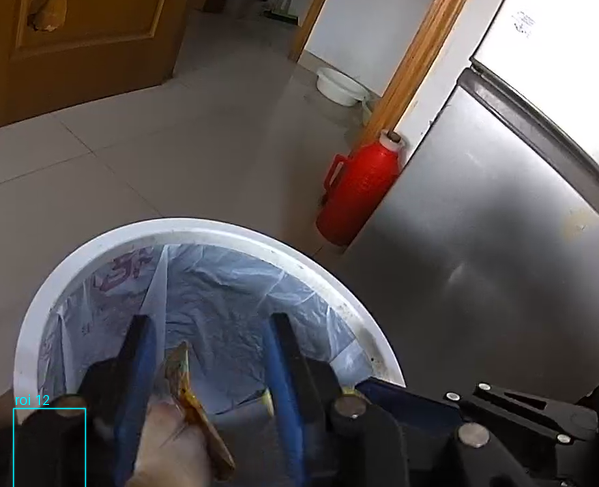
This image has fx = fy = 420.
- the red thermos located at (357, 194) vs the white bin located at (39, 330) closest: white bin
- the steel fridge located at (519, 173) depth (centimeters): 48.9
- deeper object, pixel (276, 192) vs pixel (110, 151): pixel (276, 192)
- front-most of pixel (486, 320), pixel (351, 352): pixel (351, 352)
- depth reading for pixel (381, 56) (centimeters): 215.6
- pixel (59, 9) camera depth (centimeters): 79.9
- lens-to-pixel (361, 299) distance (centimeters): 69.2
